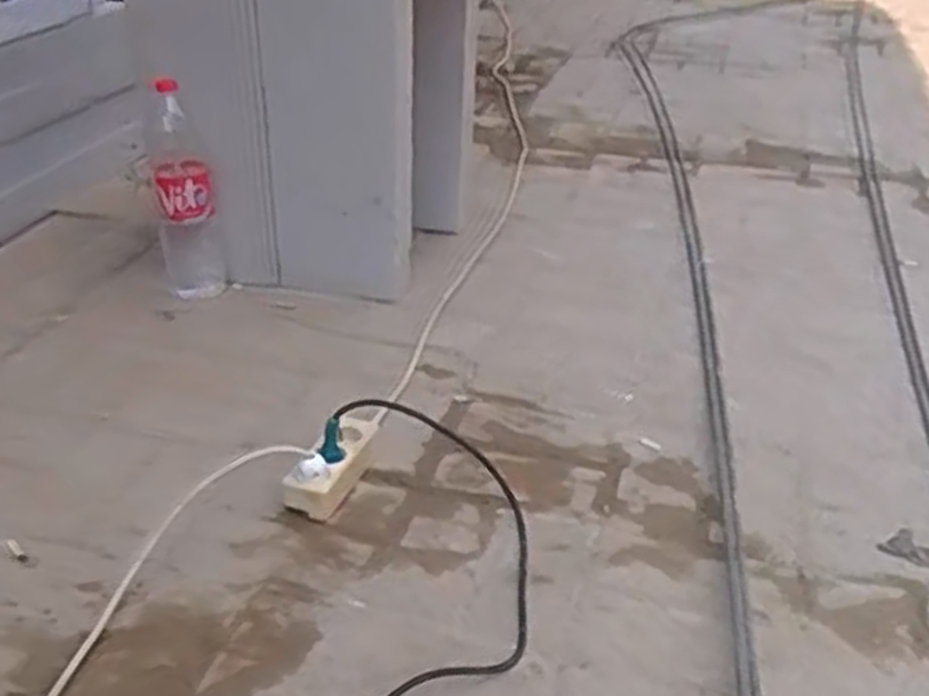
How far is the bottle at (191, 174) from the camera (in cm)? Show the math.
Endpoints: (161, 75), (202, 299)
True span ≈ 34.2 cm
Span in pixels = √((202 - 161)² + (299 - 75)²) = 228 px
Focal length ≈ 980 px
Depth = focal length × true span / span in pixels = 980 × 34.2 / 228 = 147.0 cm
